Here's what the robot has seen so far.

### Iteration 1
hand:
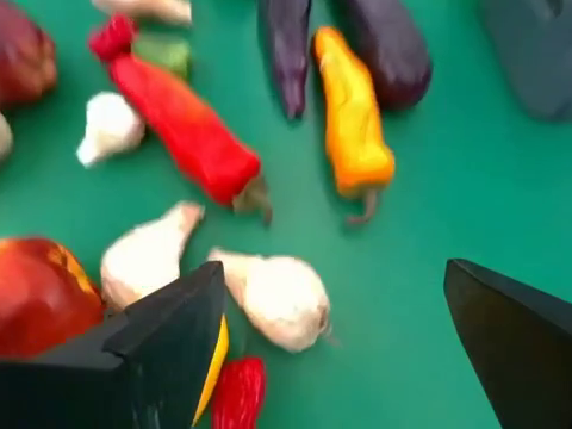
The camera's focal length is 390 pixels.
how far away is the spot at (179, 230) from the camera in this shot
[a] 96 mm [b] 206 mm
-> [b]

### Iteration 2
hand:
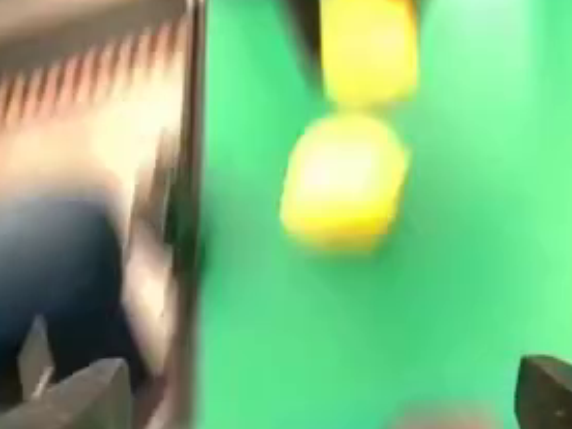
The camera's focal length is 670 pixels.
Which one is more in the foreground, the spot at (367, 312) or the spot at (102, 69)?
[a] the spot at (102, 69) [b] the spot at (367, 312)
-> [b]
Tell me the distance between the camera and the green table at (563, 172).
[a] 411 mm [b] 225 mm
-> [a]

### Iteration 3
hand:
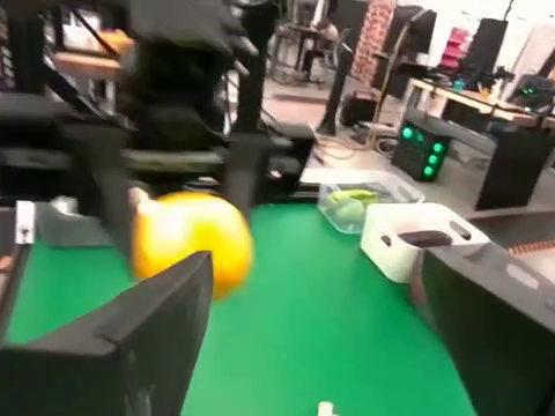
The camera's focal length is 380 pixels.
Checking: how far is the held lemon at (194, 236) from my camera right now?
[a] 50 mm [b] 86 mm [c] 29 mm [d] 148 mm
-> [d]
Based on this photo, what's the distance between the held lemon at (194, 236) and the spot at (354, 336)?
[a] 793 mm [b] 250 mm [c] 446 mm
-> [c]
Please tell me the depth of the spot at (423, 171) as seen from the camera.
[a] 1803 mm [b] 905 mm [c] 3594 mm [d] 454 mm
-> [c]

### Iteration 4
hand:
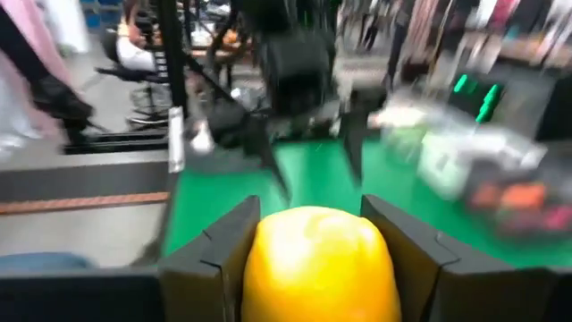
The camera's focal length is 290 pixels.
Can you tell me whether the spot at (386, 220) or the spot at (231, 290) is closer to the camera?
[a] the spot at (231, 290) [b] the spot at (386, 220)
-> [a]
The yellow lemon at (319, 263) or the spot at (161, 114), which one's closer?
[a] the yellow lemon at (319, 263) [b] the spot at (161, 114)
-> [a]

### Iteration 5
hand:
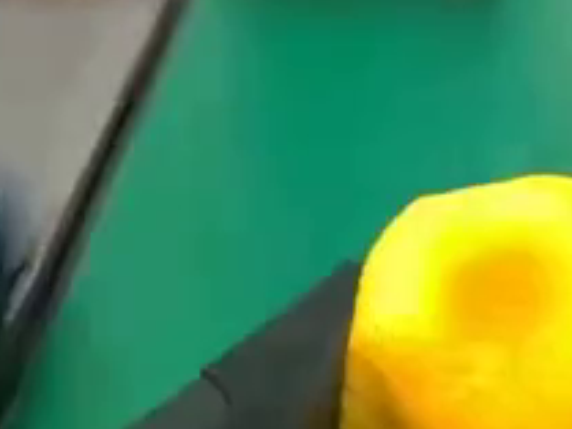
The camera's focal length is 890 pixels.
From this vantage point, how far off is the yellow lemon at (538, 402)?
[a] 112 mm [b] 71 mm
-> [b]
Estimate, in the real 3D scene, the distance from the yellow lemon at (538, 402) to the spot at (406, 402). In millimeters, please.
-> 11 mm
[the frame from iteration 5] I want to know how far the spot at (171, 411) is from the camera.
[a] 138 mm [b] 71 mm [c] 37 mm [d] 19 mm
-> [b]
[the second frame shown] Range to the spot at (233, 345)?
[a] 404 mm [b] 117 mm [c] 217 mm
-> [a]
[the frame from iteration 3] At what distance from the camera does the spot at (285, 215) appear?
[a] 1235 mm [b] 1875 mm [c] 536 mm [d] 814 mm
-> [d]
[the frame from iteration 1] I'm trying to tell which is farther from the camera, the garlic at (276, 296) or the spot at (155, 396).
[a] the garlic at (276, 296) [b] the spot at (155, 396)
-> [a]
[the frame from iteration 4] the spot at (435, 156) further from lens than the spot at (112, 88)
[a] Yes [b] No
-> [b]
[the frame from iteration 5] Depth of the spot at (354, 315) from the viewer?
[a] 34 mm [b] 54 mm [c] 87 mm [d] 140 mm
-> [c]
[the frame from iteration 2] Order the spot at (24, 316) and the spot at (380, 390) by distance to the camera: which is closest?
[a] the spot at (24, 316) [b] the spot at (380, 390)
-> [b]
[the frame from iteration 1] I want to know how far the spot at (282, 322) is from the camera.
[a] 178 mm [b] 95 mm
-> [a]
